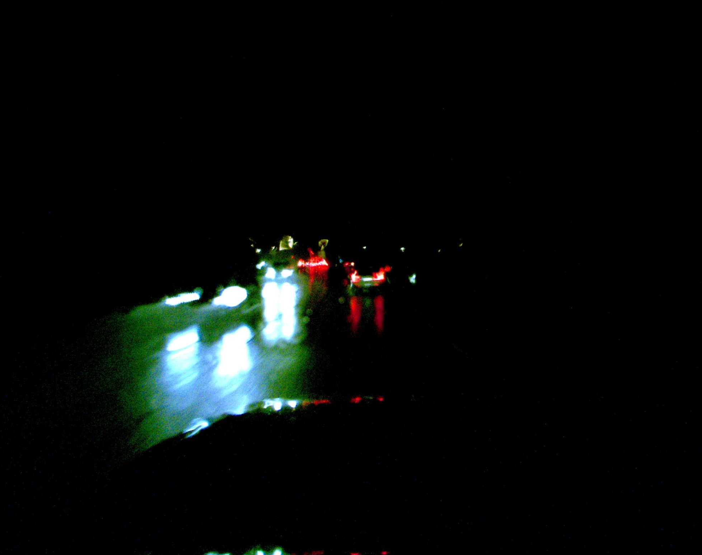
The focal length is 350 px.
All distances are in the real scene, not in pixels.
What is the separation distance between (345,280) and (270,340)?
1100 cm

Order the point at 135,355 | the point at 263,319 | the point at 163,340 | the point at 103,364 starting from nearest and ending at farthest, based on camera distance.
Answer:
1. the point at 103,364
2. the point at 135,355
3. the point at 163,340
4. the point at 263,319

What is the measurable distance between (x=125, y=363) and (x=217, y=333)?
5105 millimetres

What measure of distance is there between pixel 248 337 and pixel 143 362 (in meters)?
2.09

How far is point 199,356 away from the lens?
6.26 metres

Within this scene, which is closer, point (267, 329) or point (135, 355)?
point (135, 355)

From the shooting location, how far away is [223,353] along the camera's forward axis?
21.4 ft

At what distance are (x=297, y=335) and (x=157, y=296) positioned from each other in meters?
12.3

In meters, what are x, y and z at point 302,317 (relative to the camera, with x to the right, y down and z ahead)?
(-1.48, 1.20, 10.68)

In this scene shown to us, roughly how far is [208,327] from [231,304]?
1000 mm

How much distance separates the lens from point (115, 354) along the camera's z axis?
6.65 m

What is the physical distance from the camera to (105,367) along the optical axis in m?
5.91

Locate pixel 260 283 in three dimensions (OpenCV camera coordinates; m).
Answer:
(-3.28, 0.19, 12.75)

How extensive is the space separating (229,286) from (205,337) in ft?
5.45

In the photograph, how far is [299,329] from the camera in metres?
8.67

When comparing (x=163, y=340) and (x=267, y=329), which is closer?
(x=163, y=340)

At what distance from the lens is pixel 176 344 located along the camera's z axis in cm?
724

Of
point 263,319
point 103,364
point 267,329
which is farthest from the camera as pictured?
point 263,319

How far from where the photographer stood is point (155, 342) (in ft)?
24.6

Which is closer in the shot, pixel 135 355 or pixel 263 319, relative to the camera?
pixel 135 355

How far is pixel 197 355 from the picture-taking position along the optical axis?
6.38 meters

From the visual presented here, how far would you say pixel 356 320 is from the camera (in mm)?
18137

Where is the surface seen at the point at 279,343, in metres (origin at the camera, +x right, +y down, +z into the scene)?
(-1.41, 1.27, 6.97)
